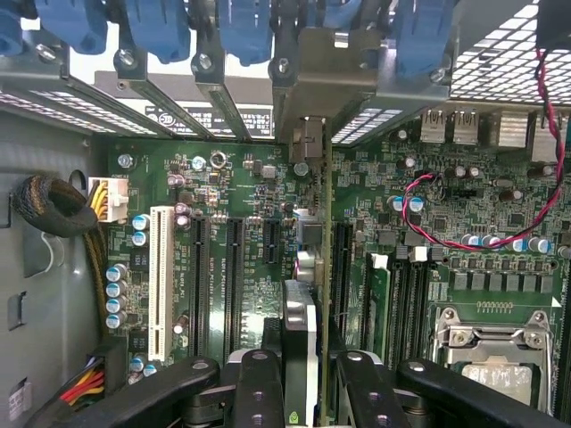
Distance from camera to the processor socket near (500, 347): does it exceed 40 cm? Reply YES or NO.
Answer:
NO
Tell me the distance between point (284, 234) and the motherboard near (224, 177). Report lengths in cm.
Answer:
4.8
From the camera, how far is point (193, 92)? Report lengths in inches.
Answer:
4.2
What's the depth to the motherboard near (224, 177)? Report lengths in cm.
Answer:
20.2
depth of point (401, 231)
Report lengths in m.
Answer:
0.205
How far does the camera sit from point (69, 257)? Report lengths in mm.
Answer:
180
